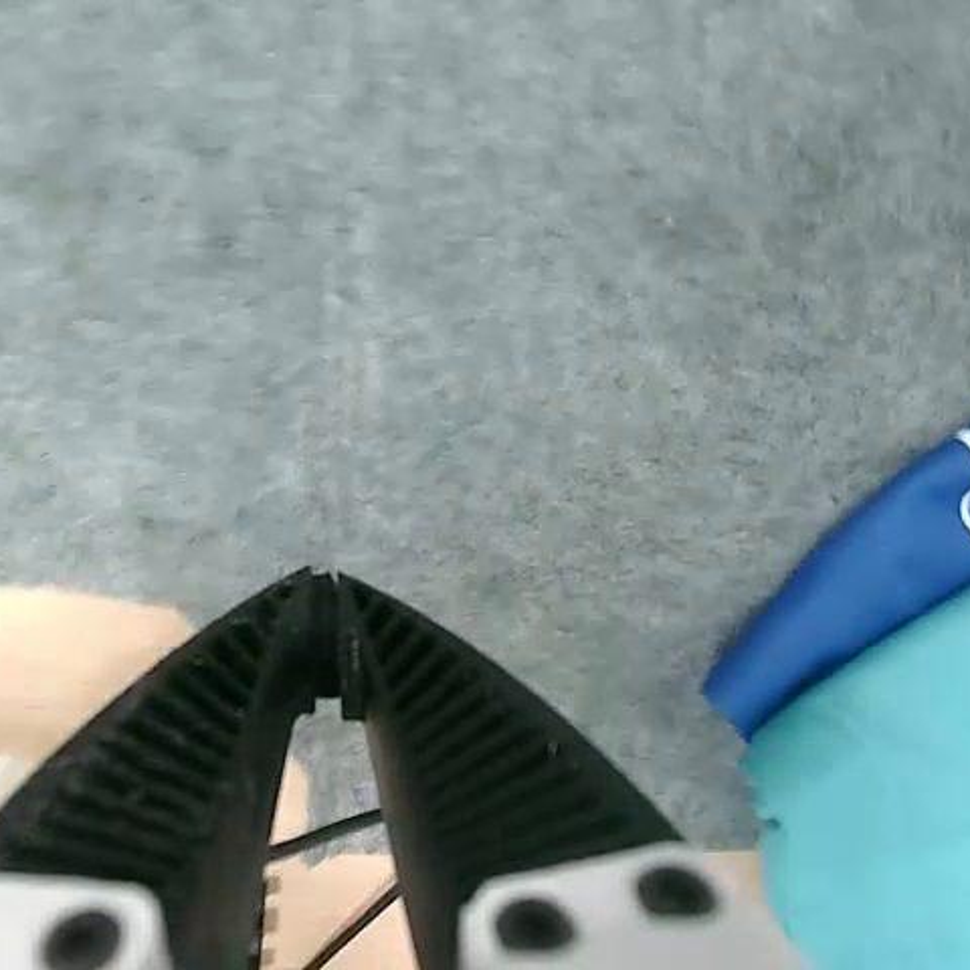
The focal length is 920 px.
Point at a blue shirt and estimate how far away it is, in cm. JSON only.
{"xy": [898, 587], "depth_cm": 25.6}
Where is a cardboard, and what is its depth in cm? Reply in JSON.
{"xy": [31, 647], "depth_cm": 25.8}
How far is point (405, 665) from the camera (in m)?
0.111
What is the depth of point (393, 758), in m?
0.100
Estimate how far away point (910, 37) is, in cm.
22.0
